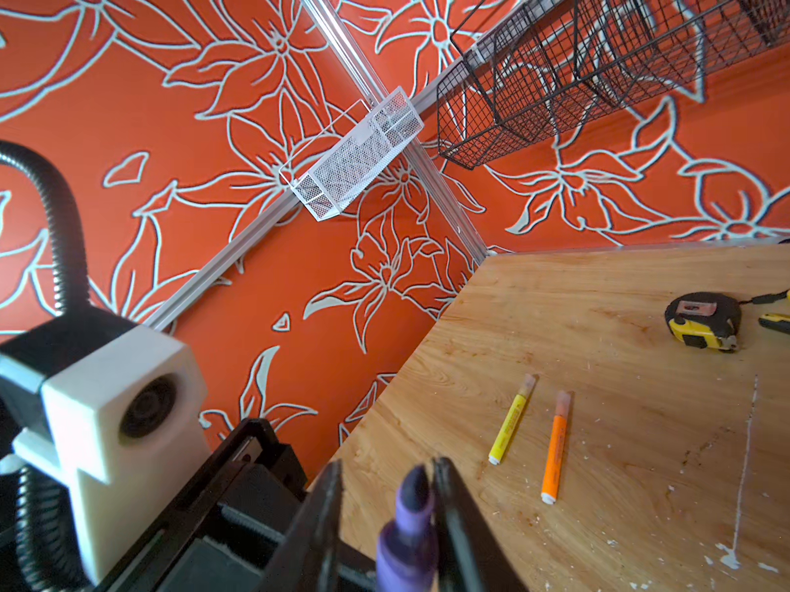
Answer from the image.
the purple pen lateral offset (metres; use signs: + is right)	0.007
